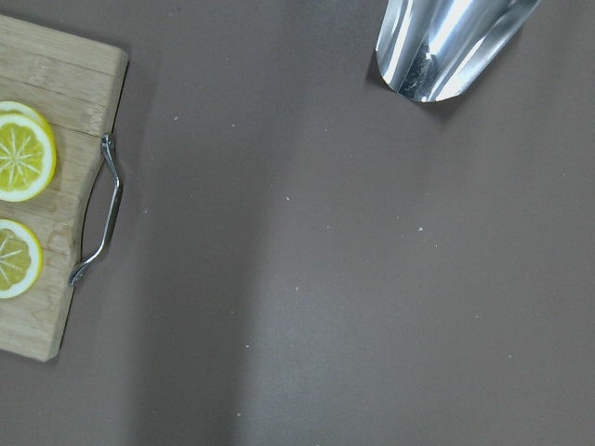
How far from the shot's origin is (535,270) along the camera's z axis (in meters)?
0.326

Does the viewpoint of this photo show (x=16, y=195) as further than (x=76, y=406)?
No

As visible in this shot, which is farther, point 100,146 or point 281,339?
point 281,339

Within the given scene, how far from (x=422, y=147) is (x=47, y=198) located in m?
0.278

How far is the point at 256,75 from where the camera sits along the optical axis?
12.56 inches

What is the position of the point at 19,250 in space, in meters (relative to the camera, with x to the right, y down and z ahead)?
(-0.204, 0.021, 0.313)

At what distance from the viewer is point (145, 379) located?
34.1cm

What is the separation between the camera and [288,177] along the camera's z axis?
0.325 meters

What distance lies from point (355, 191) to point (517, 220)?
0.405 feet

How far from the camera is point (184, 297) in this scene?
33.4cm

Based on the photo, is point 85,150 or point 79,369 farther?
point 79,369

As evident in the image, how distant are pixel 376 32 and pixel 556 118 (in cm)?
14.7

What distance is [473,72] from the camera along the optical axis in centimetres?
29.9

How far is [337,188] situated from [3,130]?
0.237 meters

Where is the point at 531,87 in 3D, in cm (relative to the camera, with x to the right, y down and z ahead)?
(17.1, -9.8, 31.5)

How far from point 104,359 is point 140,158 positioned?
6.34 inches

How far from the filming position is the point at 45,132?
11.63 inches

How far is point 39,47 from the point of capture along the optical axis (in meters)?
0.305

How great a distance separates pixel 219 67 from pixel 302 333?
0.211 m

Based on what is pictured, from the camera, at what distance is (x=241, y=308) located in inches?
13.15

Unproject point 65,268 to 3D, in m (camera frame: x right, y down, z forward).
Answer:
(-0.173, 0.035, 0.319)
